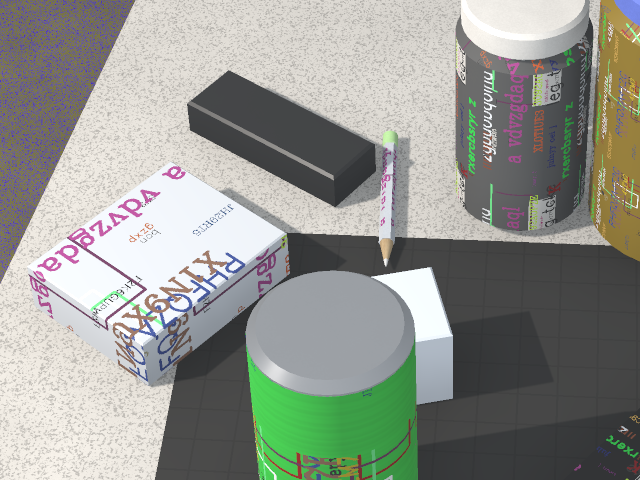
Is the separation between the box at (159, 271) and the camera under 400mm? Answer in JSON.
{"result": false}

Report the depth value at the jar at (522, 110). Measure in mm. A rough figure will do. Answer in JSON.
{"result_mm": 987}

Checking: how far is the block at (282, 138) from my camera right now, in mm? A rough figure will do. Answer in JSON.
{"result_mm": 1073}

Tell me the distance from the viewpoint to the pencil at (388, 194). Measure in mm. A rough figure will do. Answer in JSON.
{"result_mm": 1060}

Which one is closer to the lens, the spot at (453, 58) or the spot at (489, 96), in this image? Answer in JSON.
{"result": "spot at (489, 96)"}

